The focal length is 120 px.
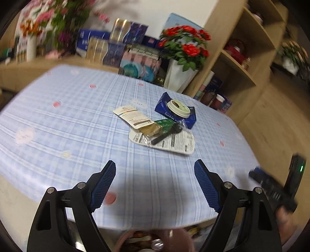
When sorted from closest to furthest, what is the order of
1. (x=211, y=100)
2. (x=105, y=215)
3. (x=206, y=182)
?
(x=206, y=182) → (x=105, y=215) → (x=211, y=100)

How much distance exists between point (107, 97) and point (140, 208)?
1.106 feet

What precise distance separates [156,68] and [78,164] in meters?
0.549

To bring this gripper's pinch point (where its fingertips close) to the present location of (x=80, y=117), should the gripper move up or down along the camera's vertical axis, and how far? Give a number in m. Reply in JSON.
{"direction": "up", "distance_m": 0.064}

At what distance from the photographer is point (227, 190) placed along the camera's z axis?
0.061 meters

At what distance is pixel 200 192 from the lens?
24.7cm

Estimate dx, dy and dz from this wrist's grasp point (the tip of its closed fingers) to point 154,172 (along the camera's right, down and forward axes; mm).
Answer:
(1, 61, 116)

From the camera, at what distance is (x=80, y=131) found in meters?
0.238

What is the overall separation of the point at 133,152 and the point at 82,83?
34.1 centimetres

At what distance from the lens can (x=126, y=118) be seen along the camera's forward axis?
308 mm

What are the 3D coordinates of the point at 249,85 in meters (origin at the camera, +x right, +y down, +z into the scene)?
(0.715, -0.321, 0.638)

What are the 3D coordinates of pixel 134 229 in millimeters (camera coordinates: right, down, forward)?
(-37, 185, 158)

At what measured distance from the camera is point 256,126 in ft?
2.152

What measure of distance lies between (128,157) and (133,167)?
24 millimetres

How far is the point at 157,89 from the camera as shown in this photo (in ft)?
1.862

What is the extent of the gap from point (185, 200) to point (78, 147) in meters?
0.256

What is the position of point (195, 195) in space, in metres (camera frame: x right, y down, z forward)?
(0.098, 0.157, 0.237)

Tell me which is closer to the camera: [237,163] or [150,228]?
[150,228]

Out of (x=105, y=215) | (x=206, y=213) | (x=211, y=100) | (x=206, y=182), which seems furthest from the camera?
(x=211, y=100)

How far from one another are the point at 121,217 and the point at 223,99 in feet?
2.837

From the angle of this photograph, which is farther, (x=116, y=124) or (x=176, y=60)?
(x=176, y=60)

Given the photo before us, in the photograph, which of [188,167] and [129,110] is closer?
[188,167]

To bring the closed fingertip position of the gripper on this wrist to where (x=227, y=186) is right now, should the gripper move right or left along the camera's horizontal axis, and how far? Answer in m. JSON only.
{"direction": "right", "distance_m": 0.052}

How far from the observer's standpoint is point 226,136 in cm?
52.1

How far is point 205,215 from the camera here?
0.211 meters

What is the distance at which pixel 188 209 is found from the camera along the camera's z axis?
0.678ft

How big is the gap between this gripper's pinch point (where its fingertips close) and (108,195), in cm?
12.2
